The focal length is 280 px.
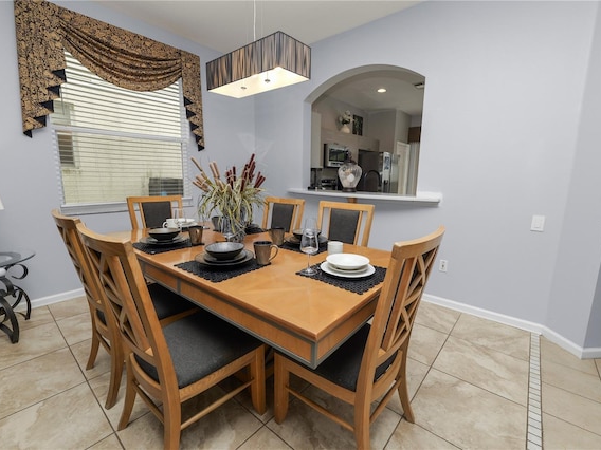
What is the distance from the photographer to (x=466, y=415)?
146 cm

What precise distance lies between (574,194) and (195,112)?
3.59 metres

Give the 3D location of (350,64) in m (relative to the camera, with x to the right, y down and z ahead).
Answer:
(0.53, -1.69, 3.00)

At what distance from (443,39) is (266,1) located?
158cm

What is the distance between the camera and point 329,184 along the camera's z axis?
5.12m

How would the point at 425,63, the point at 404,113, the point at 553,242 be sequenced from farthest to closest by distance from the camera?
the point at 404,113
the point at 425,63
the point at 553,242

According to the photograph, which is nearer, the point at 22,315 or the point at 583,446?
the point at 583,446

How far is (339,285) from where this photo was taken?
1208 mm

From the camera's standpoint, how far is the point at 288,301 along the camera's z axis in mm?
1062

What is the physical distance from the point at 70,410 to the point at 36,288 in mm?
1642

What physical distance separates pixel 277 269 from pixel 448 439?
113cm

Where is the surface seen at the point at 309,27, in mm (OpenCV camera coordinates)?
(94, -2060, 2962)

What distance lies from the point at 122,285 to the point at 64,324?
1955 millimetres

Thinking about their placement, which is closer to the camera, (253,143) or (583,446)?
(583,446)

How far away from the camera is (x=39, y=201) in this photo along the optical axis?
8.14 feet

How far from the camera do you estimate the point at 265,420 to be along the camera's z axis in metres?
1.41

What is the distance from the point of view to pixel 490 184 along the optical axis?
2324 mm

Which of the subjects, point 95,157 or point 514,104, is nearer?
point 514,104

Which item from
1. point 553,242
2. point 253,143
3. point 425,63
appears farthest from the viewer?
point 253,143

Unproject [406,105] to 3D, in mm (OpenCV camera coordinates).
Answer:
(2174, -2454, 5792)

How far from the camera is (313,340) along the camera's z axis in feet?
2.81

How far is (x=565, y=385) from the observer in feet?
5.52

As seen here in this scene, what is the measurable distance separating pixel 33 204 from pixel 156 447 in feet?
7.71
